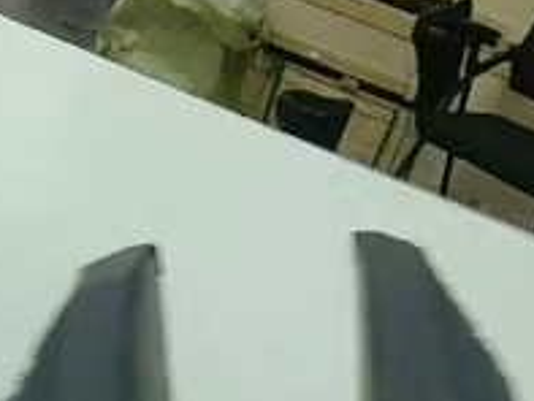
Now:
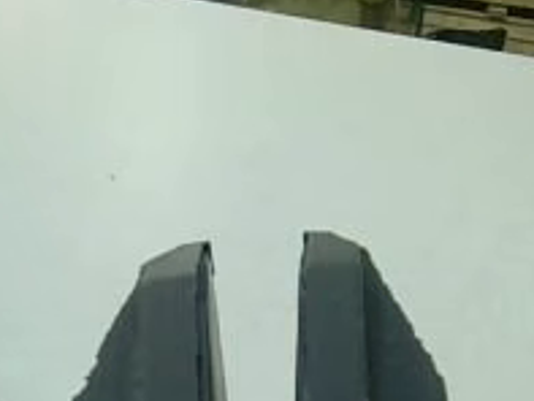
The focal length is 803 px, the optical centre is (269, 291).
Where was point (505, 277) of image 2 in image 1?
[267, 396]
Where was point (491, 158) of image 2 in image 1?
[287, 263]
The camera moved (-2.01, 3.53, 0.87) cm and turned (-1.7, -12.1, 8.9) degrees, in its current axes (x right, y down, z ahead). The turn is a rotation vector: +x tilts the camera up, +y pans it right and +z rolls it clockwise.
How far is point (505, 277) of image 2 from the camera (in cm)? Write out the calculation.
In image 1: (267, 396)
Lens distortion: small
With the camera's turn undone = (267, 396) rotated by (1.7, 12.1, -8.9) degrees = (453, 360)
Disparity in y = 360 − 277 = 83 px
Pixels from centre = 360 − 291 = 69 px
Depth = (focal length × move down − pixels from centre × move ahead) / disparity = (803 × 3.53 − 69 × 0.87) / 83 = (2834.59 − 60.03) / 83 = 2774.56 / 83 = 33.4 cm
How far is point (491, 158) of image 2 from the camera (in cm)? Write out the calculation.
In image 1: (287, 263)
Lens distortion: small
With the camera's turn undone = (287, 263) rotated by (1.7, 12.1, -8.9) degrees = (453, 222)
Disparity in y = 222 − 158 = 64 px
Pixels from centre = 222 − 291 = -69 px
Depth = (focal length × move down − pixels from centre × move ahead) / disparity = (803 × 3.53 − (-69) × 0.87) / 64 = (2834.59 − (-60.03)) / 64 = 2894.62 / 64 = 45.2 cm
